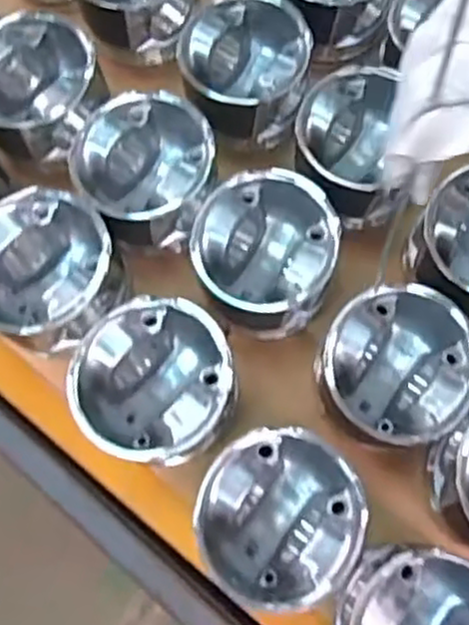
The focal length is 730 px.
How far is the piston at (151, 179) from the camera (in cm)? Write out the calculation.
Opposite edges: (144, 92), (144, 249)
Actual size ≈ 10.6 cm
Apparent size = 249 − 92 = 157 px
Distance from the camera = focal length × actual size ÷ apparent size = 730 × 10.6 ÷ 157 = 49.3 cm
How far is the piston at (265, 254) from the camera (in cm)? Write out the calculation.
Opposite edges: (265, 169), (266, 338)
Actual size ≈ 11.2 cm
Apparent size = √((266 − 265)² + (338 − 169)²) = 169 px
Distance from the camera = focal length × actual size ÷ apparent size = 730 × 11.2 ÷ 169 = 48.4 cm
